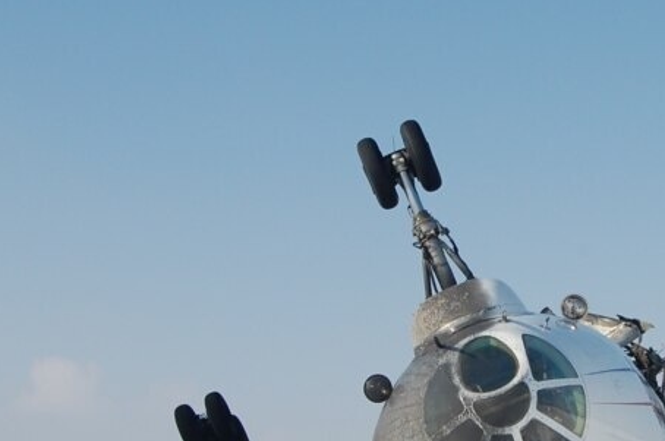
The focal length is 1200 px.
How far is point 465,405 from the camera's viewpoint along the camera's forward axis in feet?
49.7

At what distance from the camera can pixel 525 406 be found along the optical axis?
1485 cm

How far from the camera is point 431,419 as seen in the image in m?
15.5

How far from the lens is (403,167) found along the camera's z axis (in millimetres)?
22951

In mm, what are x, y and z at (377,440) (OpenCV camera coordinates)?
(634, 3108, 16888)

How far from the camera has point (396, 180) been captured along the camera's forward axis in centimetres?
2307

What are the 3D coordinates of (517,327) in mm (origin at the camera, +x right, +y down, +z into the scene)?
(2511, 1459, 16114)

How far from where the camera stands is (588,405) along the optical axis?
15176 millimetres

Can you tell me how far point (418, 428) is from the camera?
1572cm

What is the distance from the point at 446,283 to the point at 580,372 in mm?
5336

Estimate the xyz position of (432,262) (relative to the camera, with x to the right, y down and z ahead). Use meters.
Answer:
(1.76, 0.76, 20.98)

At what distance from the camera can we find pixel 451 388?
50.6ft

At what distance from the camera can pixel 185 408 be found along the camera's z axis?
24.5 m
